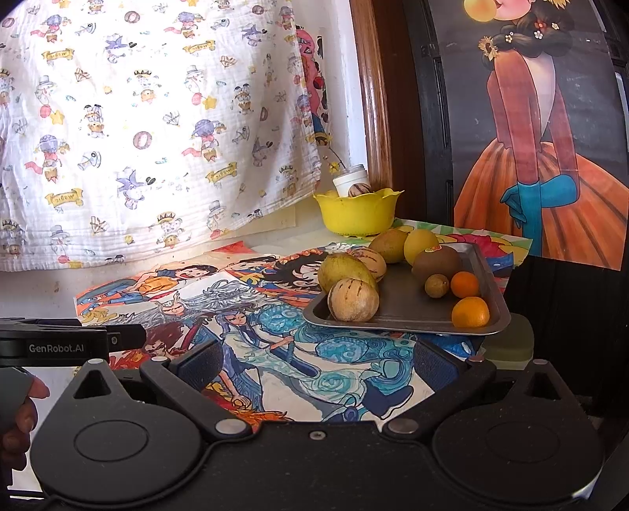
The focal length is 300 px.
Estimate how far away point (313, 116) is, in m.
0.710
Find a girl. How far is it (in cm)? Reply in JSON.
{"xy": [550, 157], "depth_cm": 59.6}
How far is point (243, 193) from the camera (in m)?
0.599
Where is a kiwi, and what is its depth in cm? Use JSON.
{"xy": [437, 261], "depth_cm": 32.8}
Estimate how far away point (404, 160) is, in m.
0.800
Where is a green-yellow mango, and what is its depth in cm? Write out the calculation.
Location: (342, 269)
Edges: (317, 274), (369, 270)
Apparent size = √((369 - 317)² + (274 - 270)²) = 52 px
Actual size ≈ 5.7 cm
Depth = focal length × actual size / apparent size = 300 × 5.7 / 52 = 32.9 cm
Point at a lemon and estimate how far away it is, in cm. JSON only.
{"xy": [420, 240], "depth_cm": 40.6}
